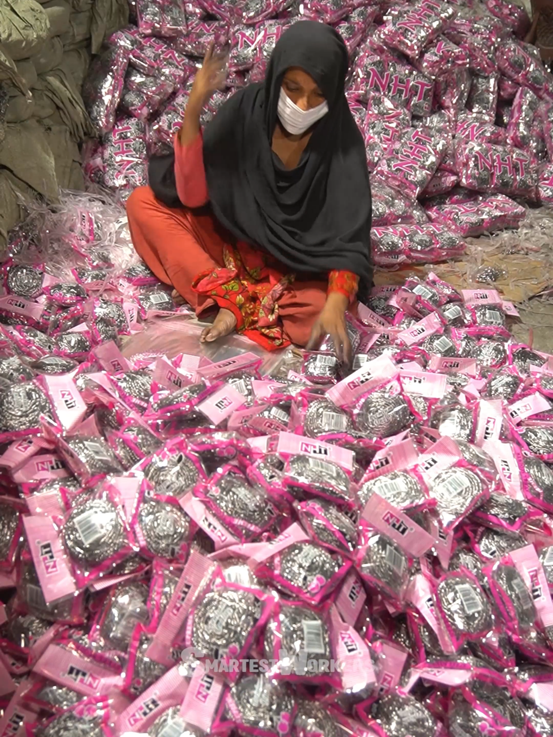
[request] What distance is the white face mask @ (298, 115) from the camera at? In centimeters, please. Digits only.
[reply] 268.3
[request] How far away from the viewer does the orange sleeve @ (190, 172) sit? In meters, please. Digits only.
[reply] 2.848
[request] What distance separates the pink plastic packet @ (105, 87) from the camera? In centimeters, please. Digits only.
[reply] 361.1
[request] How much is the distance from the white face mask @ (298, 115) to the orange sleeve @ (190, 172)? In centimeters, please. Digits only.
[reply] 39.4
